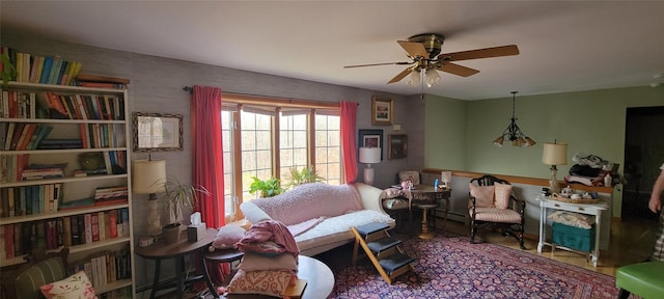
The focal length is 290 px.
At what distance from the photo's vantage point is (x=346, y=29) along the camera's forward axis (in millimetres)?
2064

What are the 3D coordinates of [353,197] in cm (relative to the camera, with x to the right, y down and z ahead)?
(31, 71, 431)

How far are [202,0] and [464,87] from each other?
435cm

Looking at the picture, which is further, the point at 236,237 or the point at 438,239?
the point at 438,239

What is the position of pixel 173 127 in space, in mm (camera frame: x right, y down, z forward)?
(-1568, -221, 2895)

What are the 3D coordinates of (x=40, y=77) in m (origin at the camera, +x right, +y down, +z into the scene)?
(-2.05, -0.51, 2.06)

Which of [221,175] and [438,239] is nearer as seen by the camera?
[221,175]

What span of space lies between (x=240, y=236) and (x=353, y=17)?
2.04m

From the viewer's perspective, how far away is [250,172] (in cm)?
369

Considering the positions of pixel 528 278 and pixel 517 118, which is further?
pixel 517 118

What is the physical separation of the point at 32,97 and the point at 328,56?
2256mm

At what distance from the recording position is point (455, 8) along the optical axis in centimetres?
173

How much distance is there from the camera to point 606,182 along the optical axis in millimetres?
3697

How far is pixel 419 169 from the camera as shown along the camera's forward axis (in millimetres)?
5480

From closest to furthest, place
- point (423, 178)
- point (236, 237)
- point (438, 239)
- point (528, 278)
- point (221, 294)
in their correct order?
1. point (221, 294)
2. point (236, 237)
3. point (528, 278)
4. point (438, 239)
5. point (423, 178)

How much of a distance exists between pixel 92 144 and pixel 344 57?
225 centimetres

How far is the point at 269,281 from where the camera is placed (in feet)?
5.83

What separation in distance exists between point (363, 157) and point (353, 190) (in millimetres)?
586

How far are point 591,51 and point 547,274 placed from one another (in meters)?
2.29

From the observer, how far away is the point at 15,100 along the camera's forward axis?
1.96 meters

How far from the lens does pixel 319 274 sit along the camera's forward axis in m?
2.09

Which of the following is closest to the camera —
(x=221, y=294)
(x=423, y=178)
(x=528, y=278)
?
(x=221, y=294)

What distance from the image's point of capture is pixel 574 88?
16.3 ft
